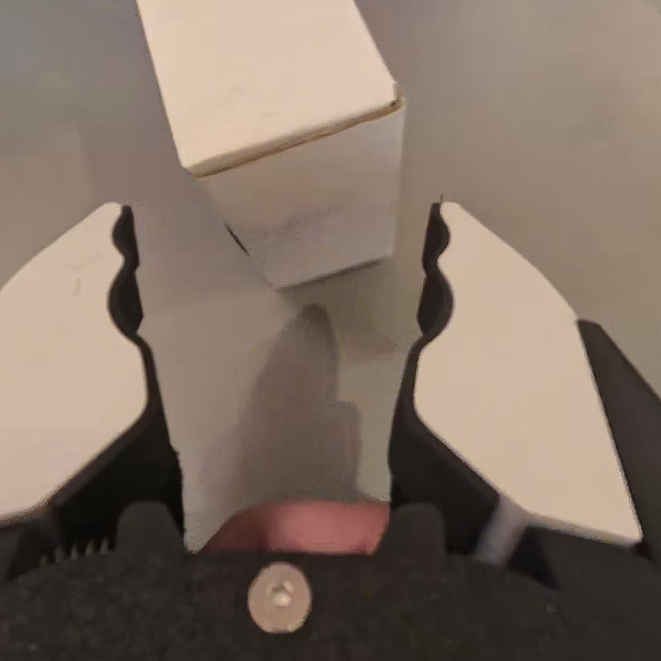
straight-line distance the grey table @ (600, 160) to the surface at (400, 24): 13.9 centimetres
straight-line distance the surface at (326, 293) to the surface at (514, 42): 20.1 centimetres
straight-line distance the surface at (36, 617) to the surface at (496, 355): 6.8 centimetres
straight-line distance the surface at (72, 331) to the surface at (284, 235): 8.6 centimetres
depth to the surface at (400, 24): 28.6 centimetres
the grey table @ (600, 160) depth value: 25.2 centimetres
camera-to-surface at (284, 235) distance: 15.8 centimetres
